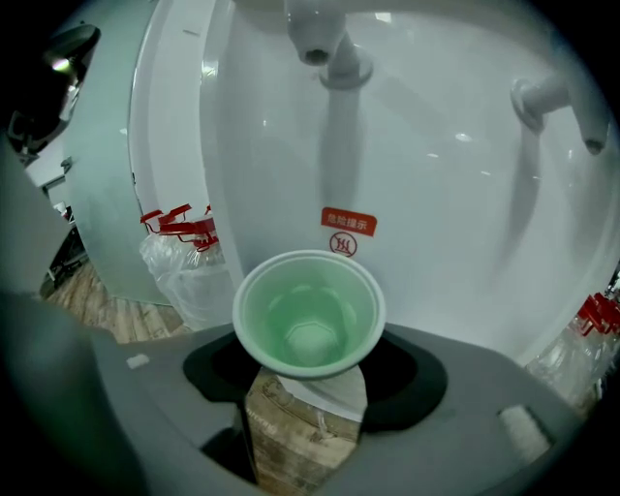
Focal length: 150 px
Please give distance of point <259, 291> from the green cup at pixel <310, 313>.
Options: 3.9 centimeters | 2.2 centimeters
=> 3.9 centimeters
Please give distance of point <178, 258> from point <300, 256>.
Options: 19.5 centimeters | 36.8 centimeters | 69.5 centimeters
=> 36.8 centimeters
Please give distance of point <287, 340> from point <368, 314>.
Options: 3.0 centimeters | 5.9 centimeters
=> 5.9 centimeters
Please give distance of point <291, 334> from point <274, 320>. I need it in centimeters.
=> 1.7 centimeters
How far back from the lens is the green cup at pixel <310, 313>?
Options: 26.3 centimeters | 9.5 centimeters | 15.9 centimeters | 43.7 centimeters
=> 9.5 centimeters
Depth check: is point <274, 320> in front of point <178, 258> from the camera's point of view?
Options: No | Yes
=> Yes
